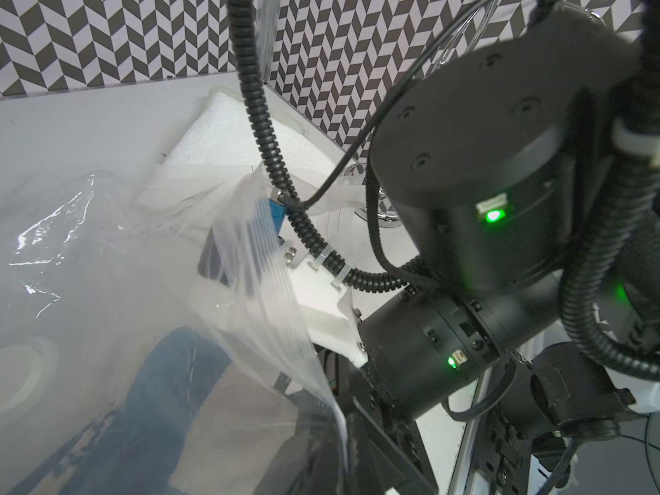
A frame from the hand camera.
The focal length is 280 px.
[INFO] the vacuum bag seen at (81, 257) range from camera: 10.9 inches
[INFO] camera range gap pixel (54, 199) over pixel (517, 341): 6.6 inches
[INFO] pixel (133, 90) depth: 17.4 inches
